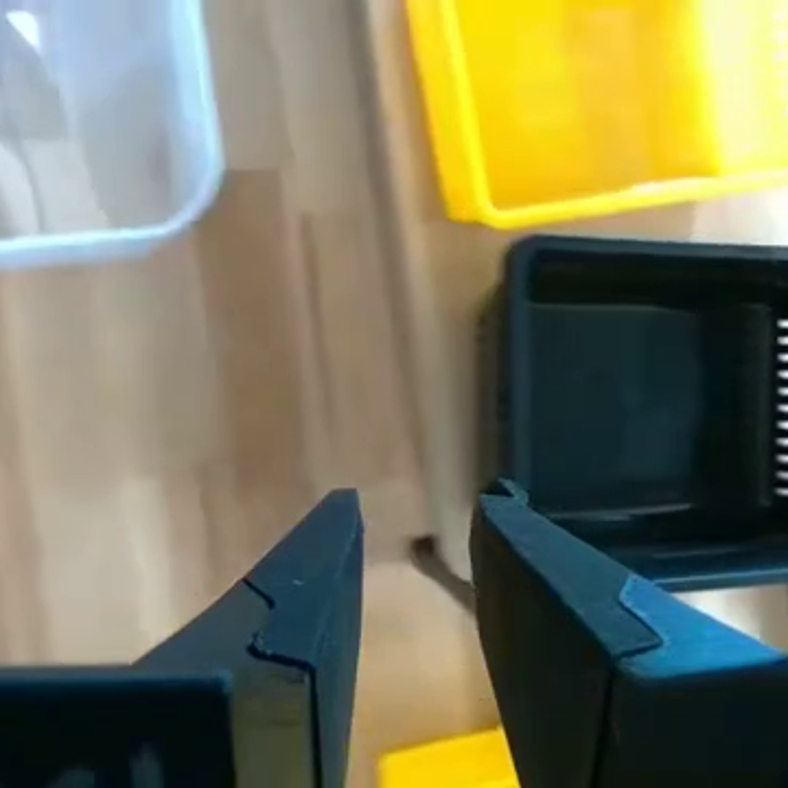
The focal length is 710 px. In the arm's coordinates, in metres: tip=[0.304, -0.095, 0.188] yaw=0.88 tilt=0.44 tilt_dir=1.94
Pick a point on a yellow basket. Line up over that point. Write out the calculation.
Yellow basket: pixel (618, 106)
Going straight down, the gripper lands at: (273, 450)
Offset right in the image ~ 0.151 m
Offset up in the image ~ 0.153 m
Image right, in the arm's axes = (cos(yaw), sin(yaw)) = (cos(0.88), sin(0.88)) = (0.637, 0.771)
Image up, in the arm's axes = (-sin(yaw), cos(yaw)) = (-0.771, 0.637)
Move = offset right * image right + offset up * image up = 0.151 * (0.637, 0.771) + 0.153 * (-0.771, 0.637) = (-0.022, 0.214) m
New position = tip + move = (0.304, -0.095) + (-0.022, 0.214) = (0.282, 0.119) m
Length of the move = sqrt((-0.022)**2 + 0.214**2) = 0.215 m
Lined up to begin with (within 0.02 m)? 0.215 >= 0.02, so no
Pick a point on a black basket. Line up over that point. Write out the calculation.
Black basket: pixel (701, 362)
Going straight down, the gripper lands at: (273, 450)
Offset right in the image ~ 0.181 m
Offset up in the image ~ 0.038 m
Image right, in the arm's axes = (cos(yaw), sin(yaw)) = (cos(0.88), sin(0.88)) = (0.637, 0.771)
Image up, in the arm's axes = (-sin(yaw), cos(yaw)) = (-0.771, 0.637)
Move = offset right * image right + offset up * image up = 0.181 * (0.637, 0.771) + 0.038 * (-0.771, 0.637) = (0.086, 0.164) m
New position = tip + move = (0.304, -0.095) + (0.086, 0.164) = (0.390, 0.069) m
Length of the move = sqrt(0.086**2 + 0.164**2) = 0.185 m
Lined up to begin with (within 0.02 m)? 0.185 >= 0.02, so no
